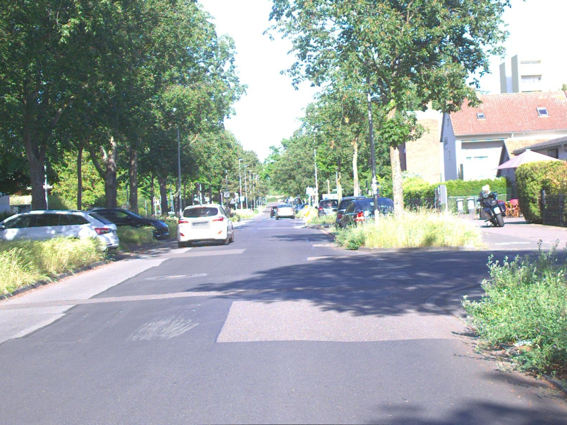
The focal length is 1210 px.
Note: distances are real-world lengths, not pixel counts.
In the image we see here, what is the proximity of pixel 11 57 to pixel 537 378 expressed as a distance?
76.2ft

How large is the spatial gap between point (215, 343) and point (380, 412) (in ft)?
14.0

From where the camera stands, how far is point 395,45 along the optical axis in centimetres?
3226

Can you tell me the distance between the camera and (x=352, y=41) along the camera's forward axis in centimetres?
3542

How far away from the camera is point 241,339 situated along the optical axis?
13.2 m

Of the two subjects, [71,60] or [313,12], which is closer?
[313,12]

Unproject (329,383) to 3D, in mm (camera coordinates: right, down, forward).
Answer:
(372, 1393, 9936)

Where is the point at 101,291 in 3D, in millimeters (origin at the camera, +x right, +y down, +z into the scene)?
(-3260, 1406, 21755)

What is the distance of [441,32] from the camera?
3267 cm

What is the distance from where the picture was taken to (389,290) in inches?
757

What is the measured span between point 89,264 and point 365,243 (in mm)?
8384

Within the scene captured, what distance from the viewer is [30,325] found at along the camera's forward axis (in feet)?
52.4

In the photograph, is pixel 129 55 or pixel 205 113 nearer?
pixel 129 55

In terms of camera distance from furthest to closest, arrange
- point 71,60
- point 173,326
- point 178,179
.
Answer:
point 178,179, point 71,60, point 173,326

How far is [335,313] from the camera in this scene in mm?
15765

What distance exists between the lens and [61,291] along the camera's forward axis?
22.3m

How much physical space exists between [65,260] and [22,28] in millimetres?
6493

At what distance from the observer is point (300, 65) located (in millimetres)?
34622

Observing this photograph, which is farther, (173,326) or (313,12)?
(313,12)

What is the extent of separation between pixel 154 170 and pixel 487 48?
3978 centimetres

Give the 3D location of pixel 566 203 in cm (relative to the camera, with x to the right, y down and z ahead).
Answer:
(937, -31, 4015)

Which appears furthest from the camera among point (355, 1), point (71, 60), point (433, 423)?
point (71, 60)

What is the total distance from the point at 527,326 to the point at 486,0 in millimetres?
24695
